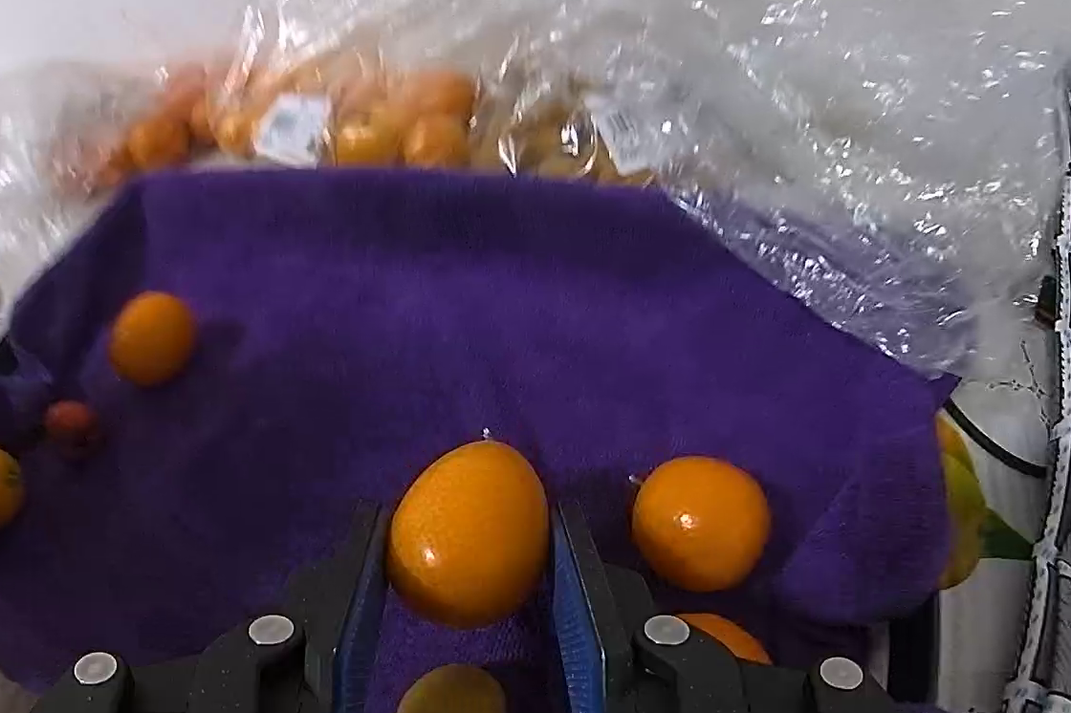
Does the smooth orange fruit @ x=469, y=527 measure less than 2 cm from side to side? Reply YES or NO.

NO.

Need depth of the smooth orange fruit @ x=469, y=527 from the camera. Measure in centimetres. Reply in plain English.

It's roughly 10.6 cm from the lens.

